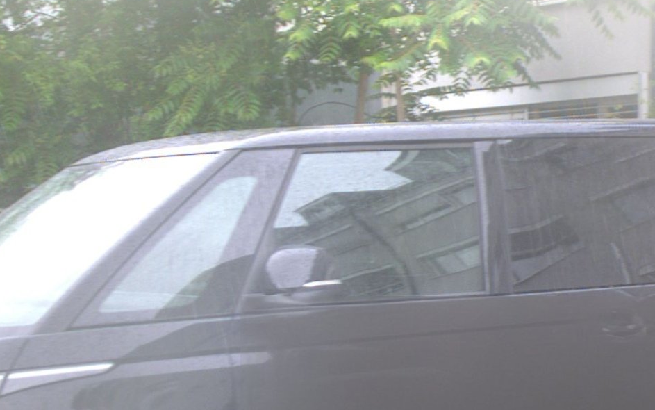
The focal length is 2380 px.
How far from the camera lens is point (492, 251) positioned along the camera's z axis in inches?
305

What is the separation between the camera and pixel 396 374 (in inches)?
295

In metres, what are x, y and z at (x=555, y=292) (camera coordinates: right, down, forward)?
(0.75, 0.29, 7.77)

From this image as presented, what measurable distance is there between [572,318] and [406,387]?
66cm

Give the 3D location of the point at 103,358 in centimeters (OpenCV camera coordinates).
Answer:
(-67, 46, 715)

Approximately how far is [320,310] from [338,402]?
1.11 ft

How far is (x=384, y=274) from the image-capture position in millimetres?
8943

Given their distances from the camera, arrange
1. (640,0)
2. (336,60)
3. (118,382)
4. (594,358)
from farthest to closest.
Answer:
(336,60), (640,0), (594,358), (118,382)

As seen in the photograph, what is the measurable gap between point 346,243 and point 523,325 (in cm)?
67

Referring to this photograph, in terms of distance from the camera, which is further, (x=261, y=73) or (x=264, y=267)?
(x=261, y=73)

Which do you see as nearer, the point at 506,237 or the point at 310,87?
the point at 506,237

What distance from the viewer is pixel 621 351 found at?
25.8 ft

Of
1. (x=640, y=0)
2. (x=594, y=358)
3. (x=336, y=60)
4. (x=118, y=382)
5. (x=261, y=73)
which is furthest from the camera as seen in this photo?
(x=336, y=60)

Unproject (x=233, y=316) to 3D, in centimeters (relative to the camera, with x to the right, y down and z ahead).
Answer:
(-29, 34, 732)

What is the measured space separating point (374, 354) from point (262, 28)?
12.7 meters

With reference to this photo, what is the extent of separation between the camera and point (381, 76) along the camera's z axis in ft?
70.6

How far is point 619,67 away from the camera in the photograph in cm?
2286

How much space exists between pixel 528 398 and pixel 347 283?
2.56ft

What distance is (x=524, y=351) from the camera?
786 centimetres

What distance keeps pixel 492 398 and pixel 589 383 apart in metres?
0.37

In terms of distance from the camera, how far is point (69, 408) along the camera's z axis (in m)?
7.04

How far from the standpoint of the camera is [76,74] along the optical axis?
2087cm
